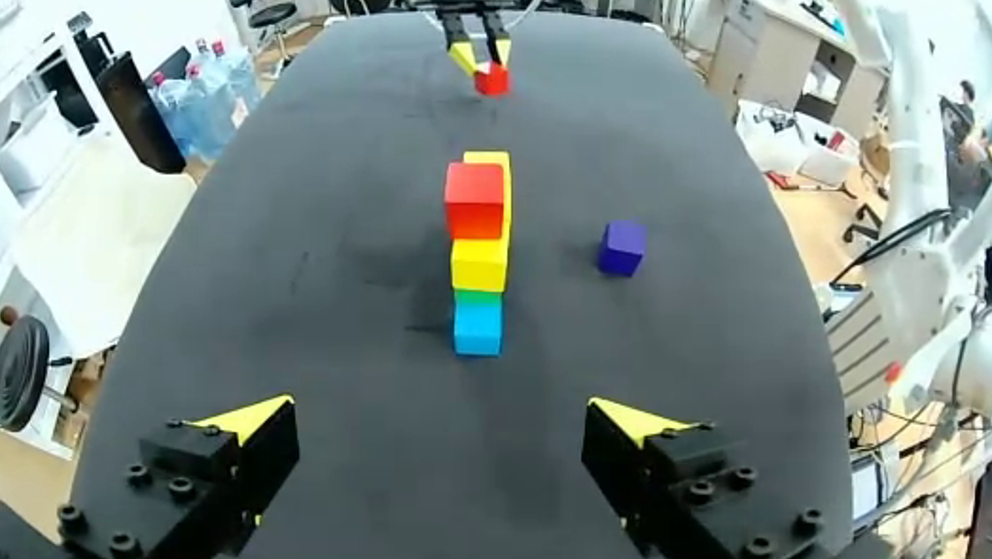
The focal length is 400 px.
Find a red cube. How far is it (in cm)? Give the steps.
Location: (472, 184)
Endpoints: (475, 163), (475, 237)
Size in the image = 237 - 163 = 74 px
Real size: about 4.0 cm
Distance = focal length * real size / size in the image = 400 * 4.0 / 74 = 21.6 cm
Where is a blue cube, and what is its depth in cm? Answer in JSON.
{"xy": [478, 317], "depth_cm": 25.6}
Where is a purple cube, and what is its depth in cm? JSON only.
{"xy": [623, 241], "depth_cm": 28.4}
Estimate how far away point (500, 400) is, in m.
0.250
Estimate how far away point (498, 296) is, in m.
0.255
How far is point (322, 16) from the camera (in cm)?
278.1
